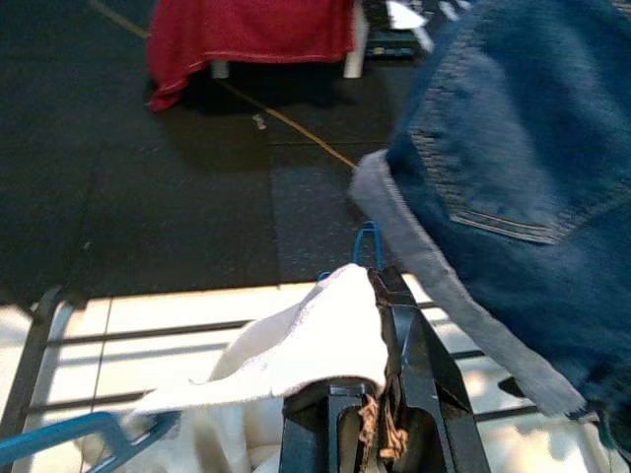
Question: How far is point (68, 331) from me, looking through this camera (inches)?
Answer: It's about 32.3 inches away.

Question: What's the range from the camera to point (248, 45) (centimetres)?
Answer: It's 105.6 centimetres away.

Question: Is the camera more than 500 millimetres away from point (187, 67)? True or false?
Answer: true

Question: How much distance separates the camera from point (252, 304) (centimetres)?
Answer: Depth: 89.2 centimetres.

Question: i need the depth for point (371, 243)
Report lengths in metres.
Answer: It's roughly 1.016 metres from the lens.

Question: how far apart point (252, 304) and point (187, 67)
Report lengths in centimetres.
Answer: I'd say 69.9 centimetres.

